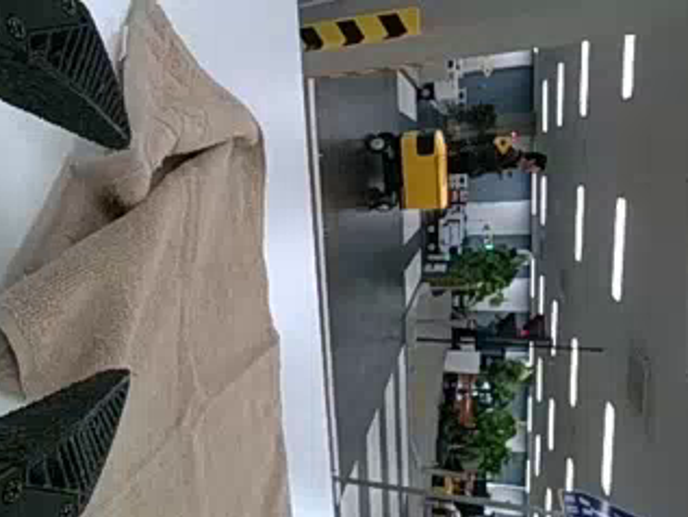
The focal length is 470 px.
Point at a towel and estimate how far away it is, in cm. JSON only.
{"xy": [135, 294], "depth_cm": 30.1}
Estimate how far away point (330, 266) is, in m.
3.552
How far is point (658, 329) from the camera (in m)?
4.586
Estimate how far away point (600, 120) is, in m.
6.736
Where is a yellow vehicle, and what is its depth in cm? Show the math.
Position in the image: (413, 153)
Endpoints: (405, 133), (408, 207)
Size in the image = sqrt((408 - 405)^2 + (207 - 133)^2) = 74 px
Real size ≈ 70.6 cm
Distance = focal length * real size / size in the image = 470 * 70.6 / 74 = 448.4 cm
